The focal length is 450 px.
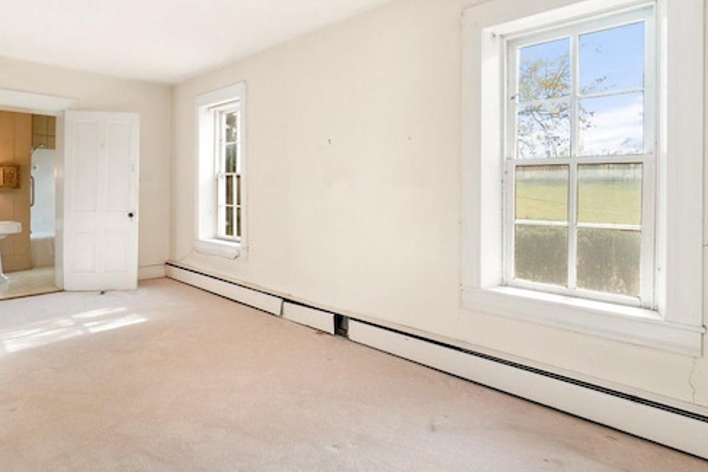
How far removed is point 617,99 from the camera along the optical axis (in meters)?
2.55

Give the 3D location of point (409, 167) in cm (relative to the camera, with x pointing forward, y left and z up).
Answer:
(327, -39, 50)

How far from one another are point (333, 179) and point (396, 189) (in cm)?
69

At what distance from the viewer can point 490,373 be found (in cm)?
281

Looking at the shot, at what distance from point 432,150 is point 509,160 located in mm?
499

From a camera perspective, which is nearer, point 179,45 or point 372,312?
point 372,312

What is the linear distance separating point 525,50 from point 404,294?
5.91ft

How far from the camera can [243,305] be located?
15.2 ft

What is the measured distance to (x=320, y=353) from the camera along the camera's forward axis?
3311mm

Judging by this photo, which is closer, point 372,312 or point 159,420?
point 159,420

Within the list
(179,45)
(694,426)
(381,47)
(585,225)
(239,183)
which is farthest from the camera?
(239,183)

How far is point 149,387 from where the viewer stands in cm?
260

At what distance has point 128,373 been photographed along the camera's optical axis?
2780mm

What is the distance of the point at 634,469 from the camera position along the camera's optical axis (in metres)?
2.03

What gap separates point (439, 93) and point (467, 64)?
0.83ft

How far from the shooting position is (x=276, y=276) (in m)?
4.39

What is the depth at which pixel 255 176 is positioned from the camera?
4612 millimetres

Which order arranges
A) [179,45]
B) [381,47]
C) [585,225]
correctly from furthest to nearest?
[179,45] > [381,47] > [585,225]

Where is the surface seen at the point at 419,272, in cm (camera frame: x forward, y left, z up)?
(324, -46, -26)

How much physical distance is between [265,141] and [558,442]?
11.6 ft

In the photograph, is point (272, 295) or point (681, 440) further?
point (272, 295)

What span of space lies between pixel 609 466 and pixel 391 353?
1.54 meters

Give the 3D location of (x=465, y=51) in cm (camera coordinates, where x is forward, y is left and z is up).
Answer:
(292, -71, 118)
